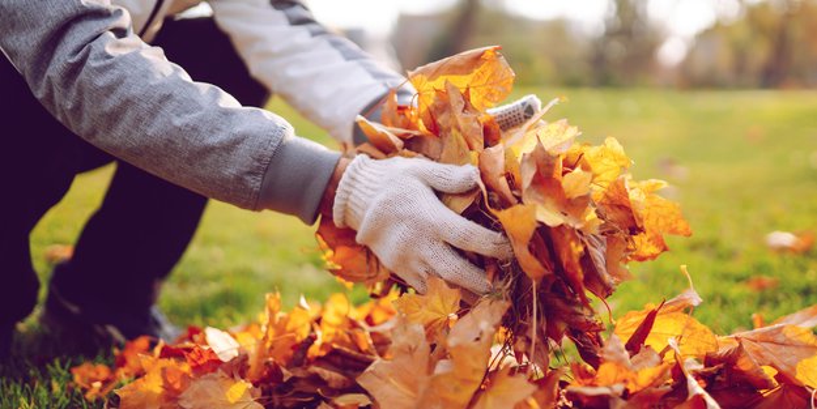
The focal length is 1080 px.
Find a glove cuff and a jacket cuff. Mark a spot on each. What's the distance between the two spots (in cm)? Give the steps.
Glove cuff: pixel (356, 191), depth ≈ 121.2 cm
Jacket cuff: pixel (297, 178), depth ≈ 123.2 cm
Offset across the image ≈ 7.0 cm
Depth offset = 123.2 - 121.2 = 2.0 cm
Straight-line distance = √(offset across the image² + depth offset²) = √(7.0² + 2.0²) = 7.3 cm
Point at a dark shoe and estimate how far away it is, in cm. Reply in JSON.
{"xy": [101, 323], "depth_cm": 162.7}
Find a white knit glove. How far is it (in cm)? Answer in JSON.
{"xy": [416, 220], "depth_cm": 117.0}
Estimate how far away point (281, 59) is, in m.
1.572
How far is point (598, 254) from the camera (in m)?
1.145
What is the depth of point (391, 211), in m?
1.178
